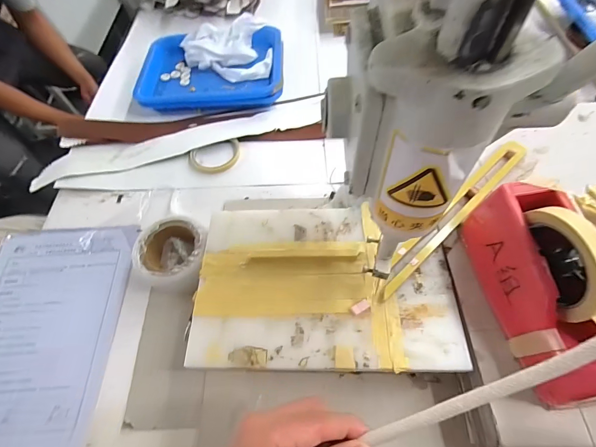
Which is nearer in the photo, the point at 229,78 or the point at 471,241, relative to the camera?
the point at 471,241

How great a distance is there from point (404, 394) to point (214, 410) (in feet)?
0.716

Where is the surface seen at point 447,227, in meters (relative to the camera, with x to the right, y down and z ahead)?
(0.188, 0.005, 0.407)

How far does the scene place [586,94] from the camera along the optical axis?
1.893ft

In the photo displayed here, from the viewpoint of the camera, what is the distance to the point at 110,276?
1.506 ft

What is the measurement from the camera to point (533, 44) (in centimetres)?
15.2

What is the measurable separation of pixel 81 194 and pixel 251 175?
0.935ft

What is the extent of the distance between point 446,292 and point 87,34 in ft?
6.610

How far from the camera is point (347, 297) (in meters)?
0.370

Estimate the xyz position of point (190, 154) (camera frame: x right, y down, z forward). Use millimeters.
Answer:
(-191, -122, 565)

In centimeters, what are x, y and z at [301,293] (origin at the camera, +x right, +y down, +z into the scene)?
(0.4, 8.2, 37.3)

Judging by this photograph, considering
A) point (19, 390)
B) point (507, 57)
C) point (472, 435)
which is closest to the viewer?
point (507, 57)

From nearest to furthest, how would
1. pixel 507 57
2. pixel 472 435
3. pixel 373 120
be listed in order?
pixel 507 57 < pixel 373 120 < pixel 472 435

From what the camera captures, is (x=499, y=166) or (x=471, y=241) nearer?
(x=471, y=241)

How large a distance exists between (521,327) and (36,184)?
73.1 cm

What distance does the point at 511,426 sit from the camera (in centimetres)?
30.0

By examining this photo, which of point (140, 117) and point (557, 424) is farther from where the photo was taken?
point (140, 117)

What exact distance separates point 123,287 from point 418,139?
0.441 meters

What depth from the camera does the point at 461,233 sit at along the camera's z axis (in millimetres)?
399

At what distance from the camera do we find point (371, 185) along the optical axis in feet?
0.766

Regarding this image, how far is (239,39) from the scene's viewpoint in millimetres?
657

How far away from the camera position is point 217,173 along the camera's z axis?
550 millimetres

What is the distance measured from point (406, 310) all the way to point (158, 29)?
0.833m
